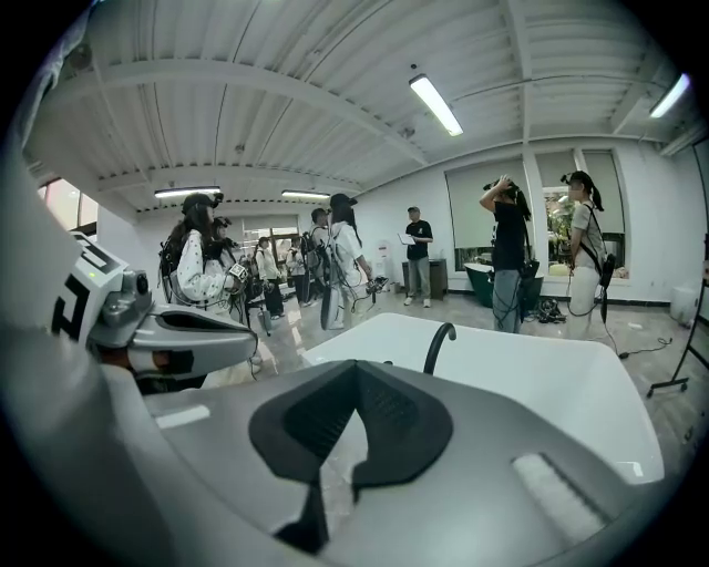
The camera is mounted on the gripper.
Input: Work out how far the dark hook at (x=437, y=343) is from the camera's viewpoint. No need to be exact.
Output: 0.3 m.
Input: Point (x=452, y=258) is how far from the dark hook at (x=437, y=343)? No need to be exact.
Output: 3.2 m.
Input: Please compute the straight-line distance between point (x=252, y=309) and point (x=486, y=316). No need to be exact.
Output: 4.6 m.
